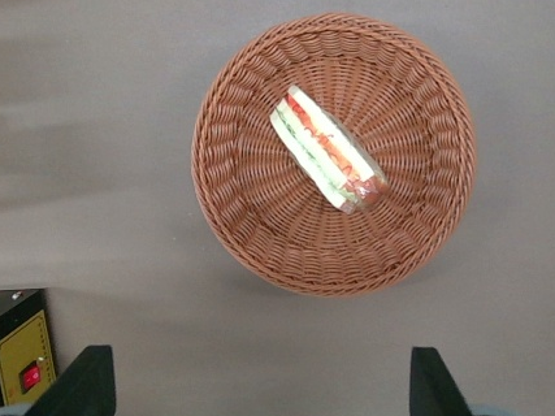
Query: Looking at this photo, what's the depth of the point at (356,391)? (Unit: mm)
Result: I'd estimate 626 millimeters.
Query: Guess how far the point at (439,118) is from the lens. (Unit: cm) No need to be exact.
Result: Approximately 52 centimeters.
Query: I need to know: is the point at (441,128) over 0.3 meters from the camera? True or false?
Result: true
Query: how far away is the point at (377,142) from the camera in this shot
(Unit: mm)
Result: Roughly 540 millimeters.
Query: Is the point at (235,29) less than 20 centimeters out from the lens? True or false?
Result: false
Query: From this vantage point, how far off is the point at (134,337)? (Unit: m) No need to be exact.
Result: 0.64 meters or so.
